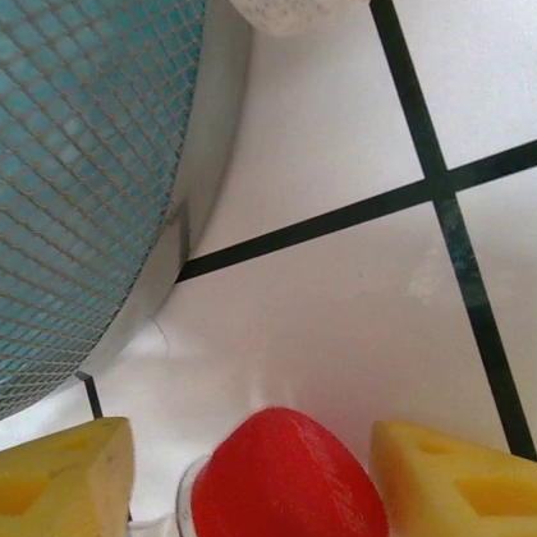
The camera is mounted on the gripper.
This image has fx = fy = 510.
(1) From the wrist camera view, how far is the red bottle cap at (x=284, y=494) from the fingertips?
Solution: 0.6 in.
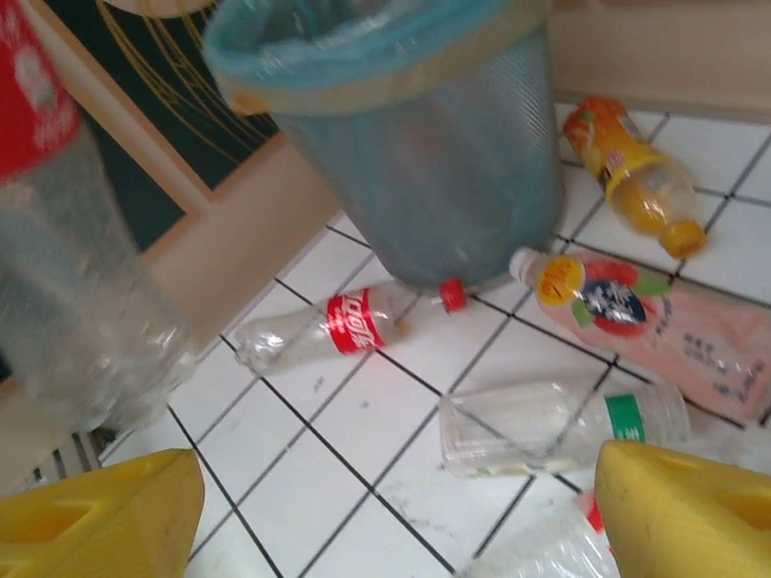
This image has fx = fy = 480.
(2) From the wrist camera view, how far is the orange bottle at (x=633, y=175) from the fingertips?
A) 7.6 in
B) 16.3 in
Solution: B
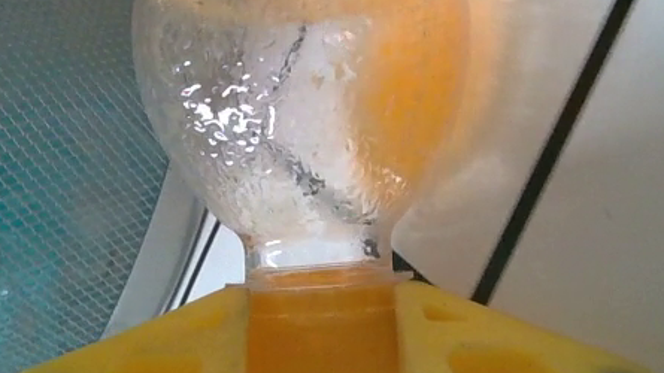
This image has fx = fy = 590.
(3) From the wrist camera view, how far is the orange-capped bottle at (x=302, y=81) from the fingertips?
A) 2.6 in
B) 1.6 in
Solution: B
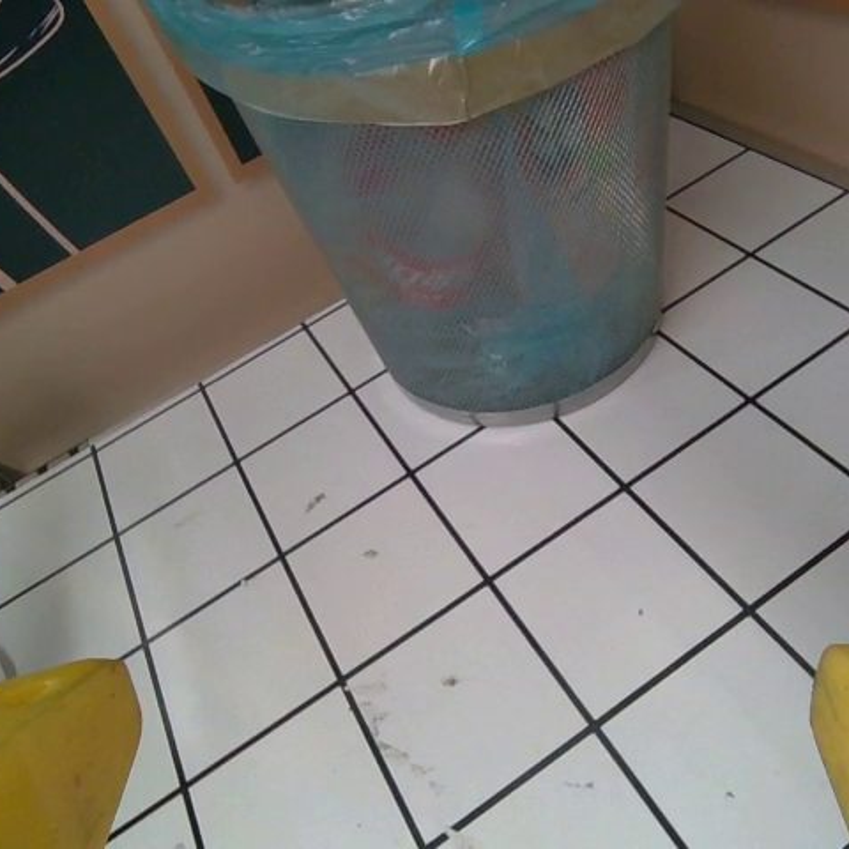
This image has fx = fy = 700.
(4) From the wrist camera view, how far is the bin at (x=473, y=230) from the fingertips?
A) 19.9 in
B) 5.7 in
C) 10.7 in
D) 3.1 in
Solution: C
